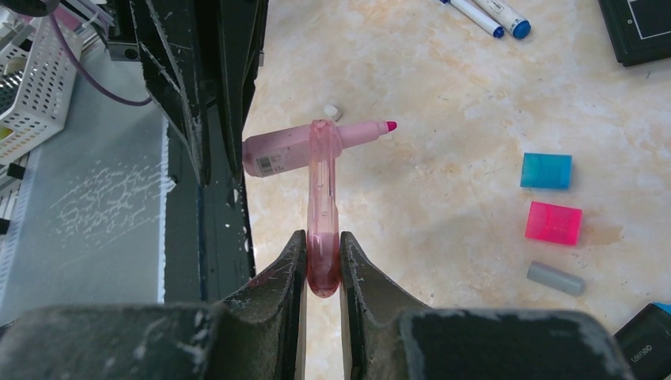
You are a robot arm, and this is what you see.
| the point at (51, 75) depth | 27 inches |
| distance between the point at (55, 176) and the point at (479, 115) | 27 inches |
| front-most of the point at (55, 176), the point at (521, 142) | the point at (521, 142) |
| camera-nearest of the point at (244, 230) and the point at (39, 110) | the point at (244, 230) |
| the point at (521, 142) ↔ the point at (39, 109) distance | 31 inches |
